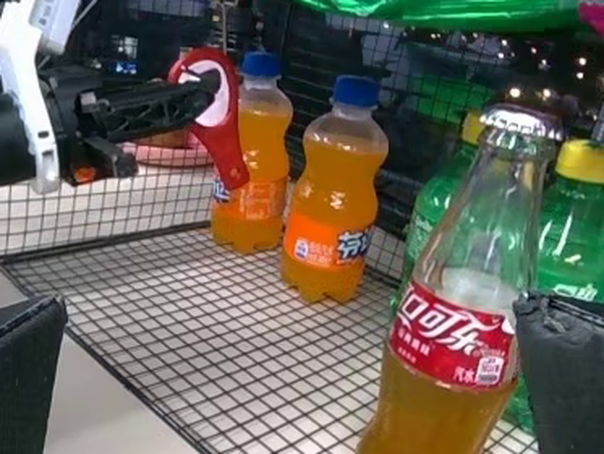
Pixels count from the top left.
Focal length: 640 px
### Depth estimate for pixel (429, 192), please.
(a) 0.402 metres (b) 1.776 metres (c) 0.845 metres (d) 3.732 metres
(a) 0.402 metres

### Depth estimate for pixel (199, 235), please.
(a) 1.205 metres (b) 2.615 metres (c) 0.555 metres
(c) 0.555 metres

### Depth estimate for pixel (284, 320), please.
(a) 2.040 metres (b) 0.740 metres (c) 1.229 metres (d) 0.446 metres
(d) 0.446 metres

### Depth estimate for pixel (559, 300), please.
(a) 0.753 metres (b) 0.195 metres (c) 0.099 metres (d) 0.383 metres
(c) 0.099 metres

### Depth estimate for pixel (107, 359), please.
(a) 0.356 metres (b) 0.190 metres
(a) 0.356 metres

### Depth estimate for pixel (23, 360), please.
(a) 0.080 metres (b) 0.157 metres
(a) 0.080 metres

